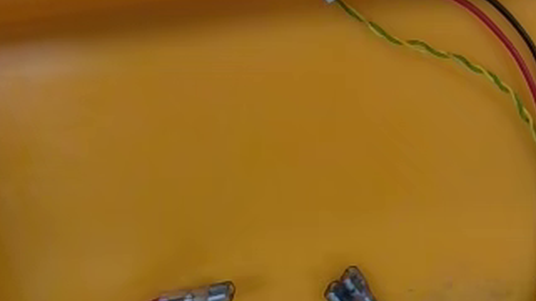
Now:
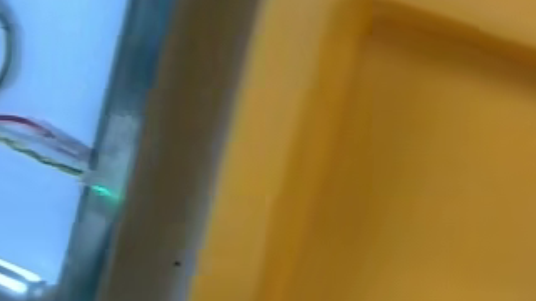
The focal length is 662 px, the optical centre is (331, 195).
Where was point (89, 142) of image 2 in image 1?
out of view
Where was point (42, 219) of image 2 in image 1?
out of view
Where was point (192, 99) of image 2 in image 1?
out of view
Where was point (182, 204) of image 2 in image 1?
out of view
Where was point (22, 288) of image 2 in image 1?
out of view
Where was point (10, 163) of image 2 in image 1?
out of view
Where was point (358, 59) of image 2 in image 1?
out of view
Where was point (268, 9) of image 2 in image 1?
out of view
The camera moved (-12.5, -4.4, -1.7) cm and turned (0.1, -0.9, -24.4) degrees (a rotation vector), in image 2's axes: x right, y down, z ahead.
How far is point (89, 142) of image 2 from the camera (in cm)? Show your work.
In image 1: out of view, so can't triangulate
Depth ≈ 24.1 cm
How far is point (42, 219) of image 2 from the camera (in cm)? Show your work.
In image 1: out of view, so can't triangulate
Depth ≈ 25.2 cm
